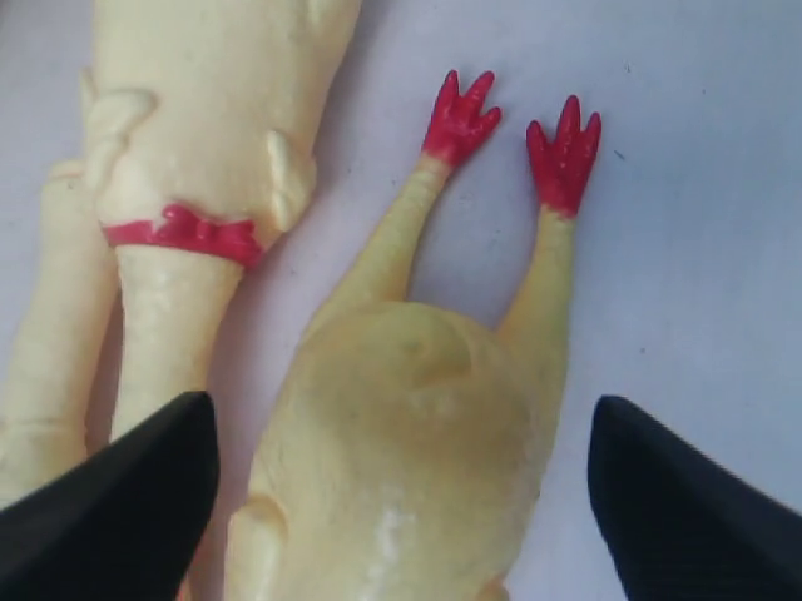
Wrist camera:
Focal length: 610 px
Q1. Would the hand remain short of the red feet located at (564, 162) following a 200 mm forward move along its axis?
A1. no

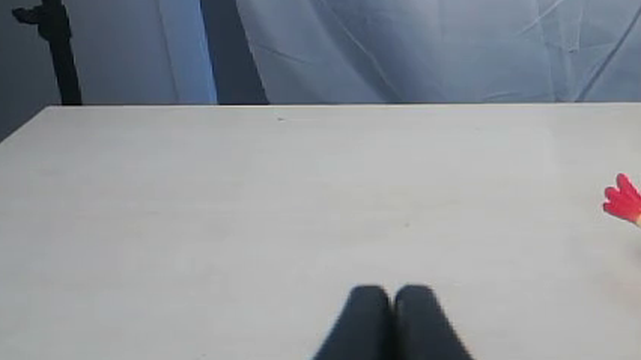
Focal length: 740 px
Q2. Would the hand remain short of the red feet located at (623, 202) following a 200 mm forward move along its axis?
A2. yes

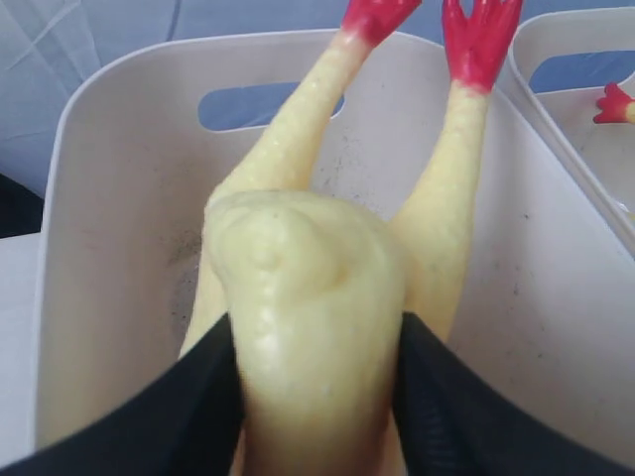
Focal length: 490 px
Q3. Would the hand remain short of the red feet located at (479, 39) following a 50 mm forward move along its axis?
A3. yes

